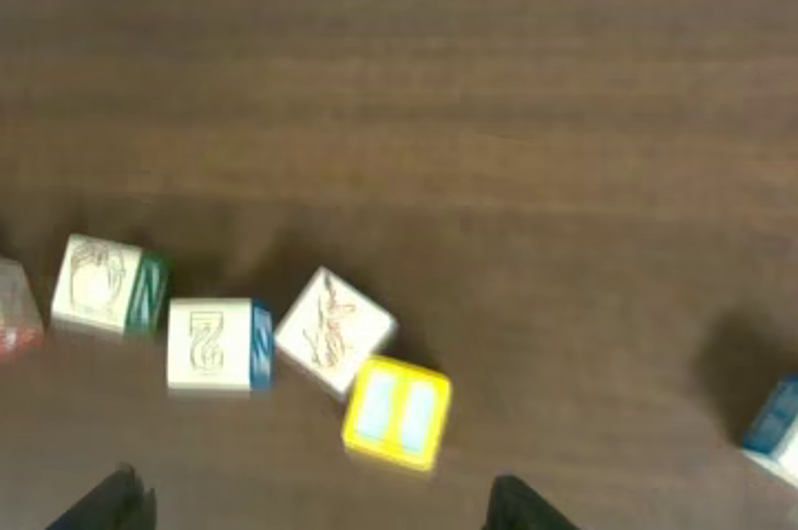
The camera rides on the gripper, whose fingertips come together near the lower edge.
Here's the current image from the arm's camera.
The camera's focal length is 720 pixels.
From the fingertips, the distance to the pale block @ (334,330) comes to 14.7 centimeters.
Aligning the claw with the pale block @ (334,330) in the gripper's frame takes 0.7 centimeters right and 5.4 centimeters down.
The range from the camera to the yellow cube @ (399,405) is 23.2 centimeters.
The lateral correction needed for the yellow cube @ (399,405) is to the right.
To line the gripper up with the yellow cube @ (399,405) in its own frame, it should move 2.7 centimeters right and 7.2 centimeters down.
